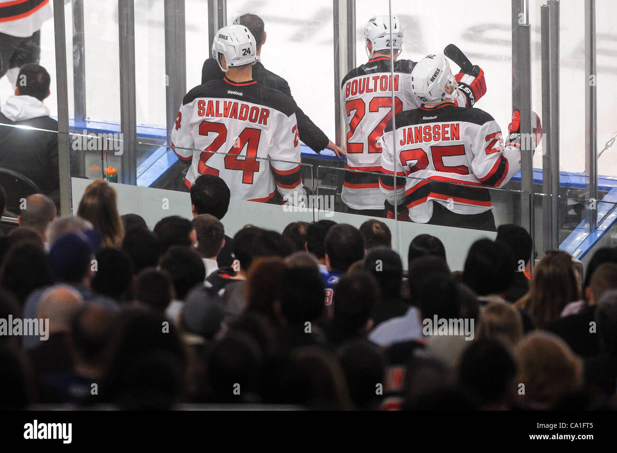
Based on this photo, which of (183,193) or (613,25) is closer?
(183,193)

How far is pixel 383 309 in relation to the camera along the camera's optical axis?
5492 mm

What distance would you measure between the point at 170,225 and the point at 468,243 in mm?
3106

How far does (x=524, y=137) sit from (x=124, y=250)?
199 inches

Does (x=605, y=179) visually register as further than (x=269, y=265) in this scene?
Yes

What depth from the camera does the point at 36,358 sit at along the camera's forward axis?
13.9ft

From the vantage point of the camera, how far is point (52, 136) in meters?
9.45

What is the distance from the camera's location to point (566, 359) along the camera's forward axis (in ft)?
13.5

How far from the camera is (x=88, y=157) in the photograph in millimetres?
9586

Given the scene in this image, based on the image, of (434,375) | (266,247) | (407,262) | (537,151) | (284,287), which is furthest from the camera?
(537,151)

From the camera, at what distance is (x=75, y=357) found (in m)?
4.22

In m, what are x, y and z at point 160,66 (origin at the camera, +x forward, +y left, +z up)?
(11.71, 0.99, 1.07)

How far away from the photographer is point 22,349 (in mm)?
4297

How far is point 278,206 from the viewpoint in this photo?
9625mm

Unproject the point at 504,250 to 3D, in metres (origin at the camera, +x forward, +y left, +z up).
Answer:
(6.12, -0.69, -0.08)

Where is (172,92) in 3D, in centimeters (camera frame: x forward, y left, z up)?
(1192, 93, 91)

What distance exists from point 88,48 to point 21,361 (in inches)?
283

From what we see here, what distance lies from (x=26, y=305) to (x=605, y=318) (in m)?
1.61

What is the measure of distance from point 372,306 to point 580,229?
596 cm

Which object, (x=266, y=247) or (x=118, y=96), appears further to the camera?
(x=118, y=96)

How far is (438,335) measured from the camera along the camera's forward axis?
195 inches

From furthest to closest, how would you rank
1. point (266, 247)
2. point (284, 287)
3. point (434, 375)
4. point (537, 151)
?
1. point (537, 151)
2. point (266, 247)
3. point (284, 287)
4. point (434, 375)

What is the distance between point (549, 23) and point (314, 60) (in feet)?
5.76
